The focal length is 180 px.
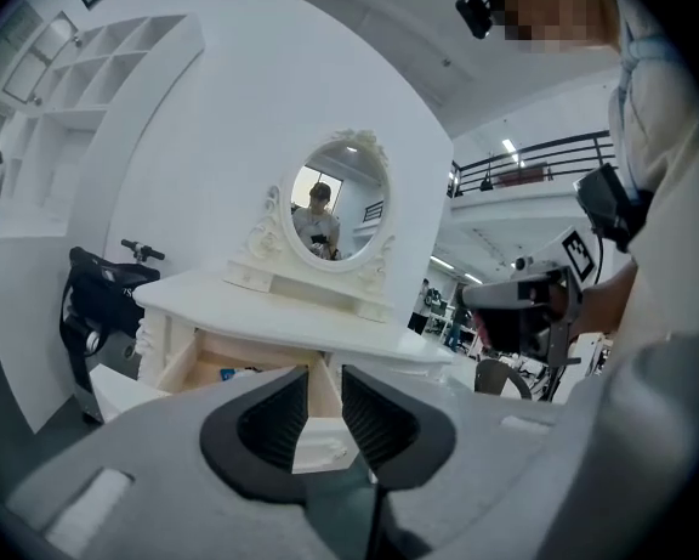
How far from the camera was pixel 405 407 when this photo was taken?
64 mm

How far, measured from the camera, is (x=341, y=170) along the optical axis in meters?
0.798

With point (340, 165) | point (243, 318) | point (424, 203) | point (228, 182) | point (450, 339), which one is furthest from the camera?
point (450, 339)

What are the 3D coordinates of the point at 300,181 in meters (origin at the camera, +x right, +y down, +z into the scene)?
(-0.213, -0.440, 0.734)

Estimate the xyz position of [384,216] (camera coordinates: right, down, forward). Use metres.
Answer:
(0.177, -0.317, 0.892)

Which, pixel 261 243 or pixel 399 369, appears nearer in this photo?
pixel 399 369

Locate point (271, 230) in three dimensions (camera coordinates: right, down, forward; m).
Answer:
(-0.319, -0.205, 0.693)

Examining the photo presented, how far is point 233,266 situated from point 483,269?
6.582m

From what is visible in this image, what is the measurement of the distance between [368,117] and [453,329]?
6018mm

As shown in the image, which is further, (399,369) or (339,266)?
(339,266)

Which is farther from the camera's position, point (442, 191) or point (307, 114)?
point (442, 191)

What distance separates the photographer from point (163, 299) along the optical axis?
11.00 inches

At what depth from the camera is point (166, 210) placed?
0.522m

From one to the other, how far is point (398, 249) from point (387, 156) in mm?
493

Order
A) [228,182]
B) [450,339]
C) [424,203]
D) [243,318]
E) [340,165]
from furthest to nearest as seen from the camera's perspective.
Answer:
1. [450,339]
2. [424,203]
3. [340,165]
4. [228,182]
5. [243,318]

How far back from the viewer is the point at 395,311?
1036 millimetres

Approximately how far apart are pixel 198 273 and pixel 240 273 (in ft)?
0.537

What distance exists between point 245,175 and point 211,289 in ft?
1.640

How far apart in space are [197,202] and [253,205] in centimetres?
24.6

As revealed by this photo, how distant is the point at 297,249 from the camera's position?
2.446 ft

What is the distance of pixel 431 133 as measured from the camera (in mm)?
963

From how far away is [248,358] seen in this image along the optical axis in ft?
1.343

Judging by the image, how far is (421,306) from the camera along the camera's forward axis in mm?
4618
